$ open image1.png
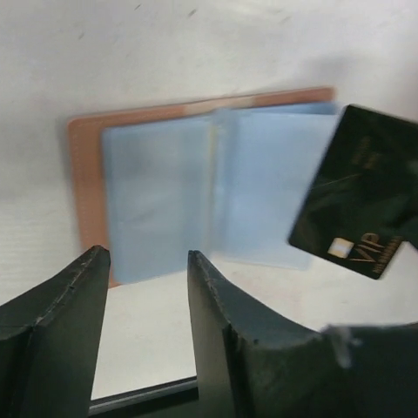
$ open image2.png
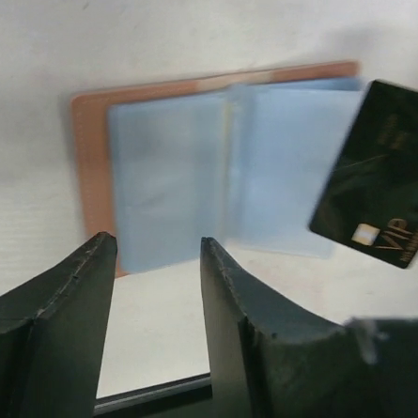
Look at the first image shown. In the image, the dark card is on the right.
